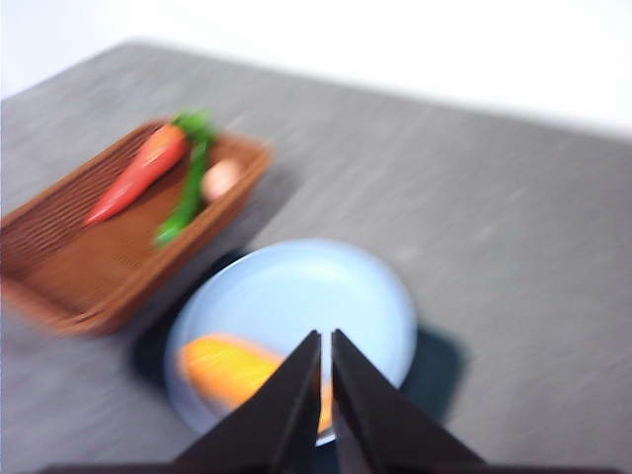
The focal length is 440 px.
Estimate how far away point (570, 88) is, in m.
0.602
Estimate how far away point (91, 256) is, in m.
0.475
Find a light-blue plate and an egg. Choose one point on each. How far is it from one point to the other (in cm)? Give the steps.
Light-blue plate: pixel (290, 288), depth: about 44.2 cm
Egg: pixel (224, 173), depth: about 51.7 cm
Difference across the image: about 15.0 cm
Depth difference = 51.7 - 44.2 = 7.5 cm
Straight-line distance = sqrt(difference across the image^2 + depth difference^2) = sqrt(15.0^2 + 7.5^2) = 16.8 cm
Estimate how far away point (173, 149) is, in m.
0.538
